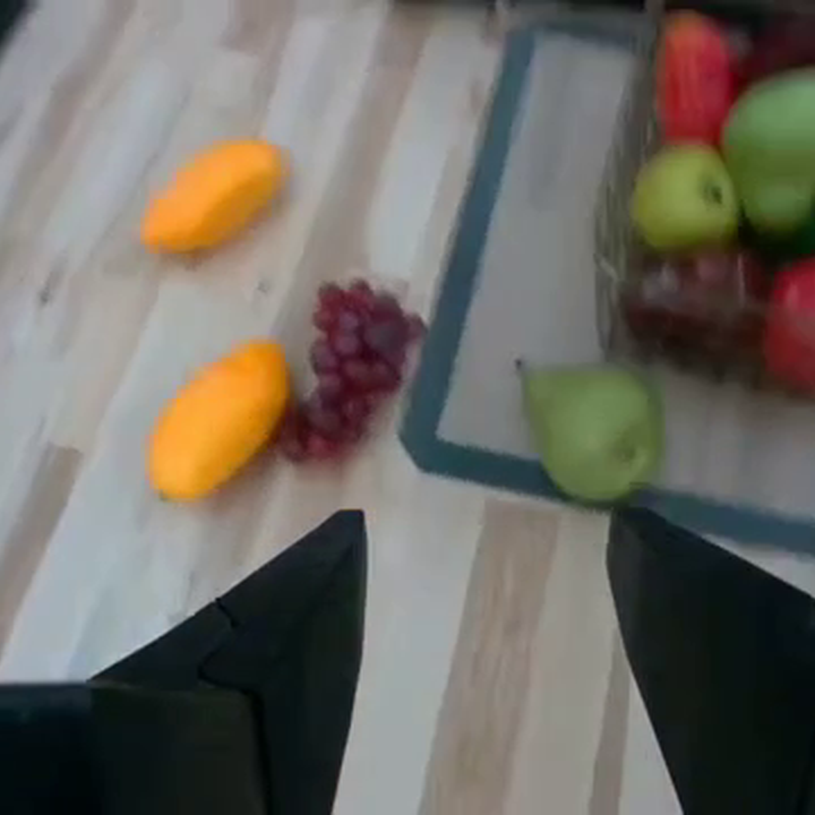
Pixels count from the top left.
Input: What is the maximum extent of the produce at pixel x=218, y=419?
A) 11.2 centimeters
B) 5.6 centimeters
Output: A
